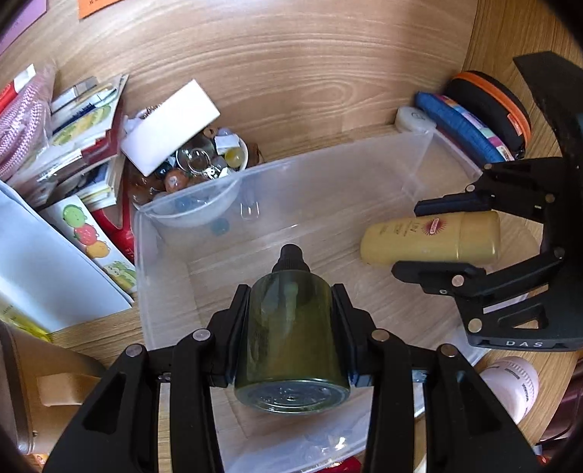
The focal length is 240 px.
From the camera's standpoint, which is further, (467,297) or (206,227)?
(206,227)

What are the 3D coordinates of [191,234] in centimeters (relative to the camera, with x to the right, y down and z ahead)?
(-7.7, -0.1, 17.0)

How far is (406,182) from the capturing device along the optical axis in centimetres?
22.6

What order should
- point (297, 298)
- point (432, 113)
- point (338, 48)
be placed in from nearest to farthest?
point (297, 298), point (338, 48), point (432, 113)

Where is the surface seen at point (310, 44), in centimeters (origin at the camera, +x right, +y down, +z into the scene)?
(1.9, -19.7, 18.0)

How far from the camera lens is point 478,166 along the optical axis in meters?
0.238

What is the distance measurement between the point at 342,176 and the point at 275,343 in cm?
14.4

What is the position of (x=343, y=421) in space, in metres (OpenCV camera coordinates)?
(0.035, 0.127, 0.121)

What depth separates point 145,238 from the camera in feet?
0.390

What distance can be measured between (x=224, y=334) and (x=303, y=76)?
25.0 centimetres

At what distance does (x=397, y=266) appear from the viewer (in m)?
0.136

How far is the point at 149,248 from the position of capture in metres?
0.122

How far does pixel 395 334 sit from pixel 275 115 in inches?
9.66

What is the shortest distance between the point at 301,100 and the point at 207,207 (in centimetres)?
17.0

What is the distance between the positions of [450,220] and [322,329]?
10.4 centimetres

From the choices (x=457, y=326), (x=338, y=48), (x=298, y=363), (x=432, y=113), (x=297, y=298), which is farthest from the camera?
(x=432, y=113)

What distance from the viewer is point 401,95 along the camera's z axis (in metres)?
0.279

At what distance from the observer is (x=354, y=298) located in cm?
17.3

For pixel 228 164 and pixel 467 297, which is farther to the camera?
pixel 228 164

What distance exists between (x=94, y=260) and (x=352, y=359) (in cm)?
17.0

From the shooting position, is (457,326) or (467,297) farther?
(457,326)

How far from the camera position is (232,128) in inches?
8.89

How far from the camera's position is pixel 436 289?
10.9 centimetres
